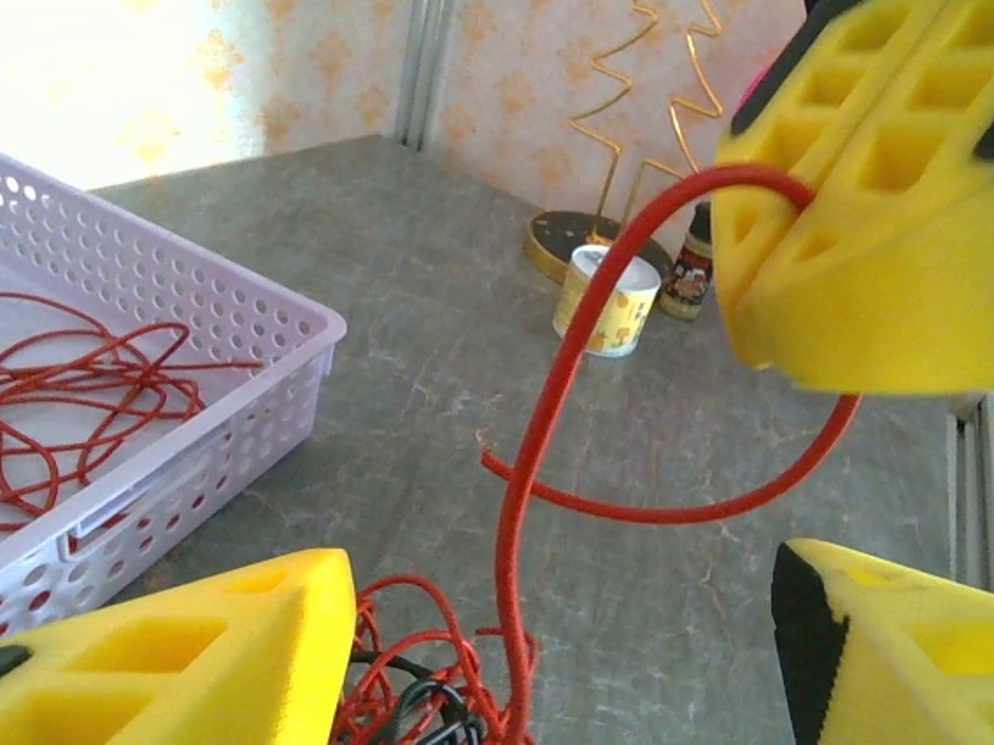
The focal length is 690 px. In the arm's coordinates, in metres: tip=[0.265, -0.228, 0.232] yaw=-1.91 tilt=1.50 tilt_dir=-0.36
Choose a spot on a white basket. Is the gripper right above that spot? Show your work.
White basket: pixel (72, 249)
Going straight down, the gripper lands: below the image
Gap right in the image ~ -0.270 m
Gap up in the image ~ 0.319 m
Image right, in the arm's axes = (cos(yaw), sin(yaw)) = (cos(-1.91), sin(-1.91)) = (-0.333, -0.943)
Image up, in the arm's axes = (-sin(yaw), cos(yaw)) = (0.943, -0.333)
Move = gap right * image right + gap up * image up = -0.270 * (-0.333, -0.943) + 0.319 * (0.943, -0.333) = (0.391, 0.148) m
New position = tip + move = (0.265, -0.228) + (0.391, 0.148) = (0.656, -0.080) m
Distance to move = sqrt(0.391**2 + 0.148**2) = 0.418 m
Lined up (within 0.02 m)? 0.418 >= 0.02, so no
